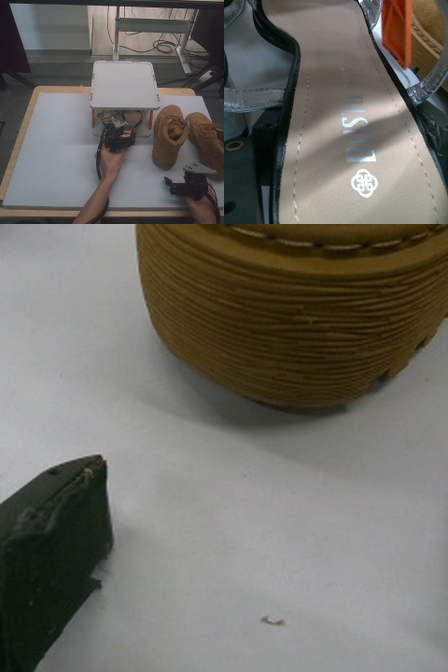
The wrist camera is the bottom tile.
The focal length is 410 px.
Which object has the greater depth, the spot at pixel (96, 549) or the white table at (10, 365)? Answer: The white table at (10, 365)
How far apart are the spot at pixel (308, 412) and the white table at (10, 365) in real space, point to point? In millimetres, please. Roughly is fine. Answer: Around 95 mm
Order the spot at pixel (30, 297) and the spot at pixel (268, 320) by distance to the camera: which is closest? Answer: The spot at pixel (268, 320)
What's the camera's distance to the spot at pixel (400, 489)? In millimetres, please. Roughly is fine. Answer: Around 101 mm
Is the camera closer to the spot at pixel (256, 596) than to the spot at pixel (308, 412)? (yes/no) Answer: Yes
